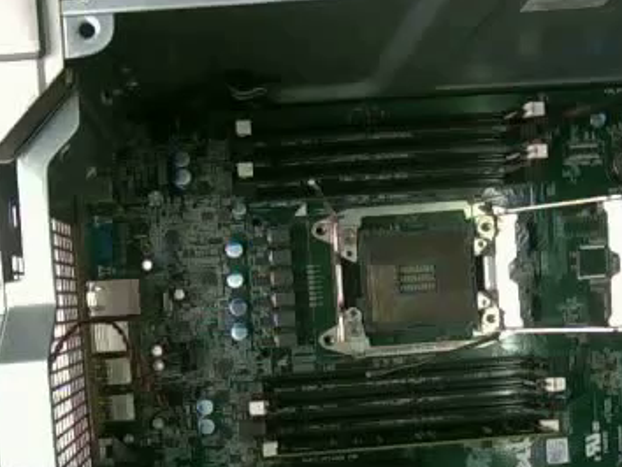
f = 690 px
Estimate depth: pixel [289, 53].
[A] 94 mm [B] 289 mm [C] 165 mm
B
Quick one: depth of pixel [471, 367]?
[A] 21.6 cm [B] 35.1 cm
B
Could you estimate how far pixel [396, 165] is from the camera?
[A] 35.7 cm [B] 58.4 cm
A
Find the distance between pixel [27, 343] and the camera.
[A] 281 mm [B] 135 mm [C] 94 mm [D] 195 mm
D
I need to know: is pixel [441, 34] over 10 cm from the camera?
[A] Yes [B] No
A
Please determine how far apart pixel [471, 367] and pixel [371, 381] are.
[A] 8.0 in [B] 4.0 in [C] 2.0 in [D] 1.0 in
C
